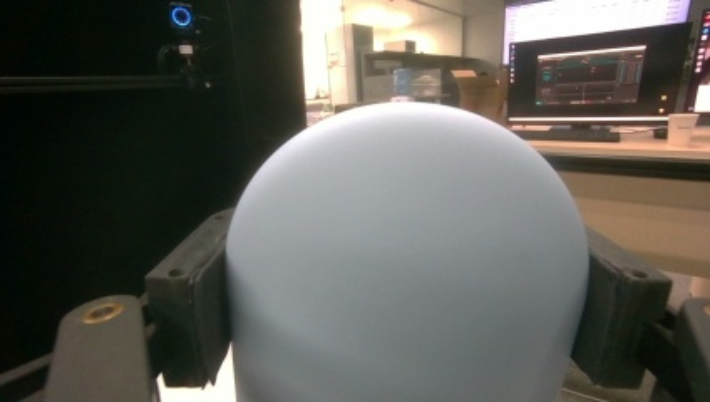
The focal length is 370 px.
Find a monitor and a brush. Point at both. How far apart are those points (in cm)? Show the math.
Monitor: at (595, 79), depth: about 151.9 cm
Brush: at (406, 258), depth: about 6.6 cm
Offset in the image plane: about 113.0 cm
Depth offset = 151.9 - 6.6 = 145.3 cm
Total distance = sqrt(offset in the image plane^2 + depth offset^2) = sqrt(113.0^2 + 145.3^2) = 184.1 cm
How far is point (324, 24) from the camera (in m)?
4.625
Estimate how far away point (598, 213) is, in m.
1.382
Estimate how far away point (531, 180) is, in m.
0.071
